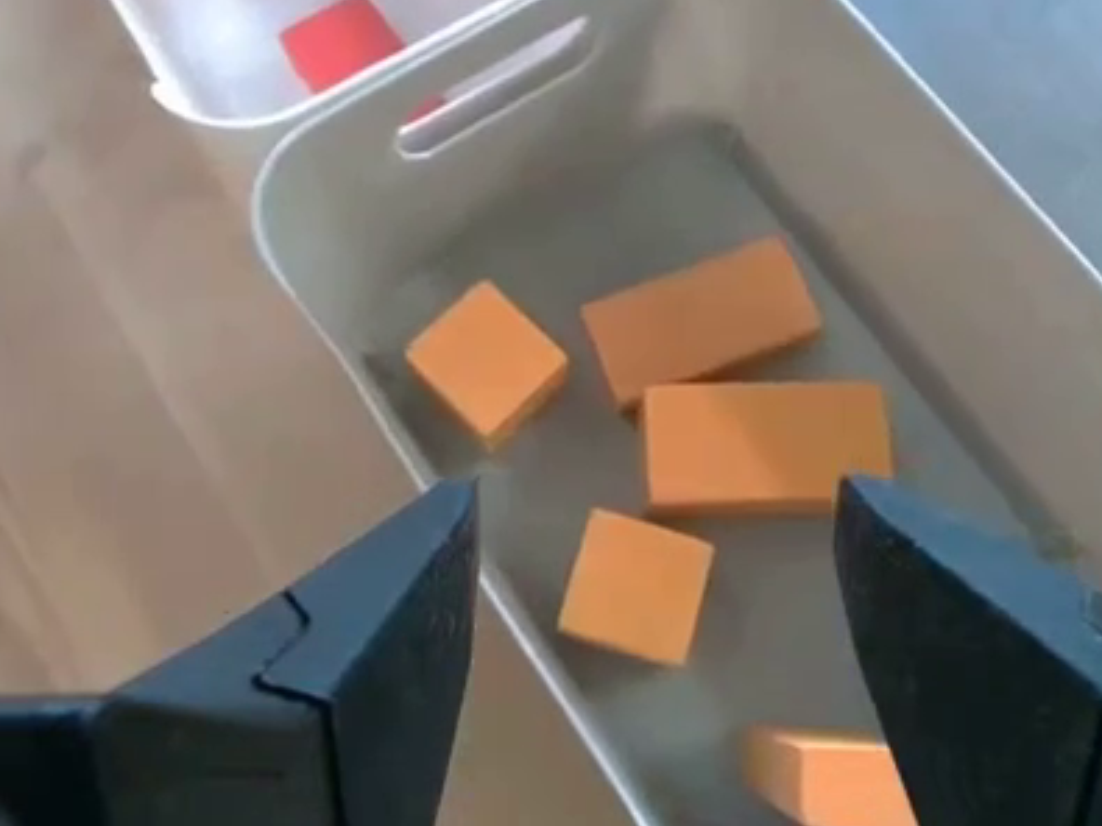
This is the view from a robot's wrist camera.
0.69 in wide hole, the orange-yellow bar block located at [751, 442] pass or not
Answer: no
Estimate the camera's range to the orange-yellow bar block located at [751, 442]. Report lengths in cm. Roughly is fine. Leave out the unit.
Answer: 22
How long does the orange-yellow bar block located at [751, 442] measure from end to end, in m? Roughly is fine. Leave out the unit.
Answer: 0.06
